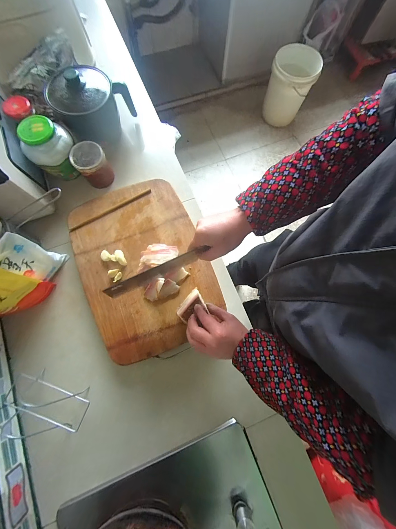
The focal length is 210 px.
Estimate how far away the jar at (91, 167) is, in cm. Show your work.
Edges: (74, 145), (112, 183)
Physical size ≈ 14.8 cm
Apparent size = √((112 − 74)² + (183 − 145)²) = 54 px
Depth = focal length × physical size ÷ apparent size = 210 × 14.8 ÷ 54 = 57.6 cm
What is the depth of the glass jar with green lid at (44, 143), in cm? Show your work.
Edges: (17, 136), (78, 172)
Physical size ≈ 18.8 cm
Apparent size = √((78 − 17)² + (172 − 136)²) = 71 px
Depth = focal length × physical size ÷ apparent size = 210 × 18.8 ÷ 71 = 55.6 cm
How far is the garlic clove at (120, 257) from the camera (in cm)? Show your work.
Edges: (117, 249), (123, 266)
Physical size ≈ 4.4 cm
Apparent size = √((123 − 117)² + (266 − 249)²) = 18 px
Depth = focal length × physical size ÷ apparent size = 210 × 4.4 ÷ 18 = 51.3 cm
